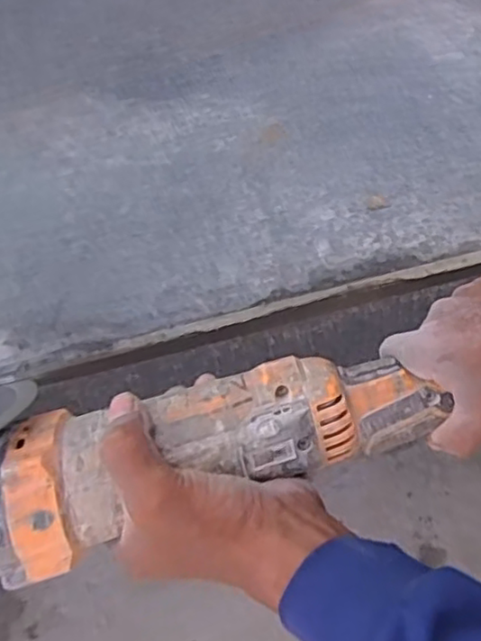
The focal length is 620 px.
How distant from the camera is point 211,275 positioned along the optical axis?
42.6 cm

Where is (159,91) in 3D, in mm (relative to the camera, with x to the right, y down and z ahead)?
(-69, -203, 535)

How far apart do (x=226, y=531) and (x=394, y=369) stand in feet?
0.42

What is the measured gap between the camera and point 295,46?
549 mm

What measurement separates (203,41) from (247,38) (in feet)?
0.14

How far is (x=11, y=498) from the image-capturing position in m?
0.35

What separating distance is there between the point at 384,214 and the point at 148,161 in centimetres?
18.9

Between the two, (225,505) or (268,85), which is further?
(268,85)

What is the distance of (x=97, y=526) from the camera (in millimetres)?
361

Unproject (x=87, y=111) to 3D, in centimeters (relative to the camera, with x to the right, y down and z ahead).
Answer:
(-12.6, -18.1, 52.9)

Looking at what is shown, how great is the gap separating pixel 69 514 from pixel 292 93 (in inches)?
13.98

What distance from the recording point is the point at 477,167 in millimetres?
450

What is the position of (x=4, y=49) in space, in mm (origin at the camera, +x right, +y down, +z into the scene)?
(-216, -257, 583)

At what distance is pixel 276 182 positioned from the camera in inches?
18.26

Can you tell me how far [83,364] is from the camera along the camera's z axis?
40.5 centimetres

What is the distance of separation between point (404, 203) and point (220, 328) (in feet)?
0.53

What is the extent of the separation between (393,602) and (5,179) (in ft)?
1.29

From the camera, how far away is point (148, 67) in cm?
55.4

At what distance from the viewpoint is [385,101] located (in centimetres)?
50.3
